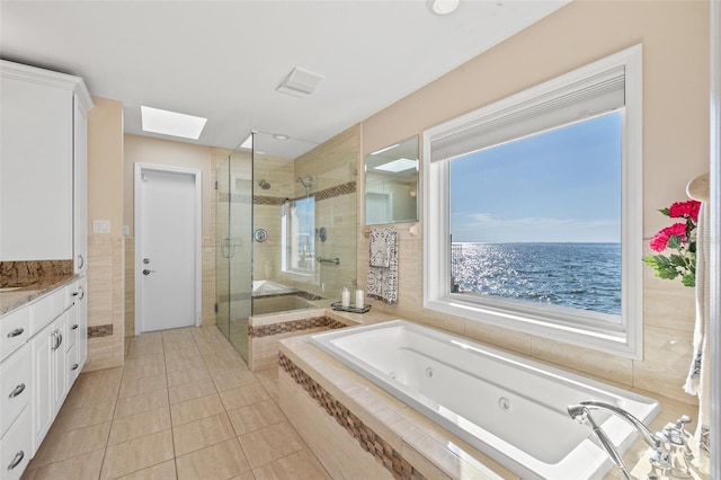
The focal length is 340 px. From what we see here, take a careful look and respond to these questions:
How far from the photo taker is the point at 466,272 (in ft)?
8.38

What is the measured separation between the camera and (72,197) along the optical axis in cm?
235

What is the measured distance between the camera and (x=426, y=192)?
8.70 feet

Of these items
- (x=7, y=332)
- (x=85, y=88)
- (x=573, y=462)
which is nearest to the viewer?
(x=573, y=462)

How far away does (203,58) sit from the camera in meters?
2.26

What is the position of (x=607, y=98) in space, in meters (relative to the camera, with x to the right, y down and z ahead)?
(1.21, -0.69, 1.65)

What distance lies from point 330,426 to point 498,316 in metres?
1.21

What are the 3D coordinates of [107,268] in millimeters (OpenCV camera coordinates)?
(-2151, 244, 2875)

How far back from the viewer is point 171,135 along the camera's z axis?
3.88 metres

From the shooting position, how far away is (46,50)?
2.16 m

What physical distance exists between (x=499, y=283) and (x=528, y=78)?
4.25ft

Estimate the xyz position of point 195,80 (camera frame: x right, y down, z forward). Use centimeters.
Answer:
(-125, -121, 256)

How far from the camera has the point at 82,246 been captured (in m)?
2.62

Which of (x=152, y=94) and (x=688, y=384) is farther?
(x=152, y=94)

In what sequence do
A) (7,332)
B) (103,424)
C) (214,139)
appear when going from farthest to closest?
(214,139)
(103,424)
(7,332)

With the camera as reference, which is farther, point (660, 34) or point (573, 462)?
point (660, 34)

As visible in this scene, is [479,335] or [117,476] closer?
[117,476]

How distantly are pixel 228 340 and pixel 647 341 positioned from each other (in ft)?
11.8

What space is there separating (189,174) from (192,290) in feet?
4.76

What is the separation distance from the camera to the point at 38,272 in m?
2.24

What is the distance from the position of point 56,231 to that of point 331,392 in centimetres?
216

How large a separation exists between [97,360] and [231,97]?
2499 millimetres

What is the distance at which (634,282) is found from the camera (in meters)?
1.56
